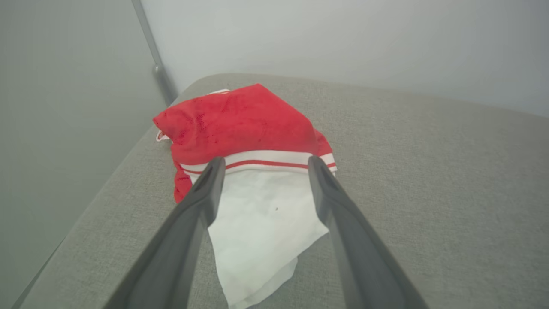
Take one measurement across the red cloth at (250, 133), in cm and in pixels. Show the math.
True size ≈ 12.1 cm
Edge pixels: (171, 154), (307, 119)
Size in the image = sqrt((307 - 171)^2 + (154 - 119)^2) = 140 px
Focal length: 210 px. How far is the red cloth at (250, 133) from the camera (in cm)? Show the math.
Depth = focal length * true size / size in the image = 210 * 12.1 / 140 = 18.1 cm
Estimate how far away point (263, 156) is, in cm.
18.5
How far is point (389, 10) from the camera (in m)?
0.450
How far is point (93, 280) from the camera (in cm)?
18.7
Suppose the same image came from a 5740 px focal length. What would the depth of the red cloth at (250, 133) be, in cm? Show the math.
Depth = focal length * true size / size in the image = 5740 * 12.1 / 140 = 496.1 cm
